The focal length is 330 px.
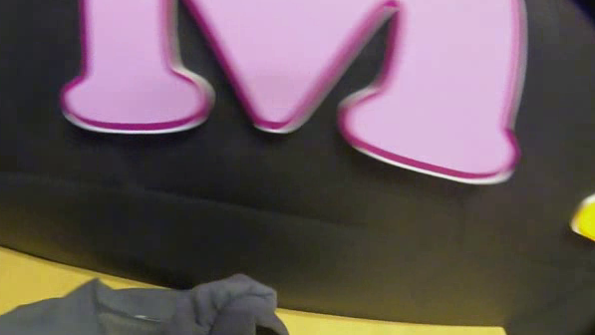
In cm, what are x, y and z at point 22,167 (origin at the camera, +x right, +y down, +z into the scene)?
(-29.8, -1.8, 26.1)

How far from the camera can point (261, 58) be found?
19.8 centimetres

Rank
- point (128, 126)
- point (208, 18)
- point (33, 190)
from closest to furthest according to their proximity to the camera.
point (208, 18)
point (128, 126)
point (33, 190)

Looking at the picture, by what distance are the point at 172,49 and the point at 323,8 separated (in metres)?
0.103

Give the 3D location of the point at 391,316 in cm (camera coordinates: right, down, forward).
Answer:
(17.1, 25.6, 45.8)

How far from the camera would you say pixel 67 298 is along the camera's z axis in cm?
34.0

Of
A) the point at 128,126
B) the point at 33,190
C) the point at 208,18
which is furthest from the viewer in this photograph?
the point at 33,190

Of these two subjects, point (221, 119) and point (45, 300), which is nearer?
point (221, 119)

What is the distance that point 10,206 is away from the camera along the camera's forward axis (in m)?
0.307

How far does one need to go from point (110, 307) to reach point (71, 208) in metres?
0.180

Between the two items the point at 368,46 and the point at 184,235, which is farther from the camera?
the point at 184,235

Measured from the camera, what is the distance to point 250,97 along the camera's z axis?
21.5cm

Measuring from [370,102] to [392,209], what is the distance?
128 mm

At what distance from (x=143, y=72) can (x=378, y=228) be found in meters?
0.264

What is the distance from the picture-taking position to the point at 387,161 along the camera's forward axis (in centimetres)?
25.0

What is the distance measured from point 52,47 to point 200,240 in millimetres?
275

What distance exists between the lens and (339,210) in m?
0.301

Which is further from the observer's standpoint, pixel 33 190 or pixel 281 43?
pixel 33 190

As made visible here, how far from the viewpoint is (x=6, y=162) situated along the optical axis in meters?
0.252

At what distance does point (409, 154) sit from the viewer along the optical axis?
0.809 ft

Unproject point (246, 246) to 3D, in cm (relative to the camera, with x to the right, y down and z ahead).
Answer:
(-5.5, 10.0, 34.2)

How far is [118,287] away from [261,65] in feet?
1.426

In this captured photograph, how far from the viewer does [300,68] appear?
0.203 meters
